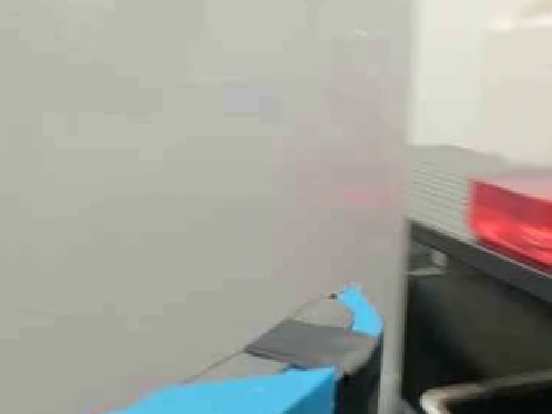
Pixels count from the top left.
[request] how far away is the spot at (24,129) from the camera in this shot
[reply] 239 millimeters
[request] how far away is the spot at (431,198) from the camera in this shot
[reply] 458 millimeters
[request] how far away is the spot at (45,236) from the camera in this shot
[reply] 250 millimeters
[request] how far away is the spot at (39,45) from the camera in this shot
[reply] 237 millimeters
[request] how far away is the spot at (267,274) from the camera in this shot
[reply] 305 millimeters
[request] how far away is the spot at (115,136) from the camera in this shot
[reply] 256 millimeters
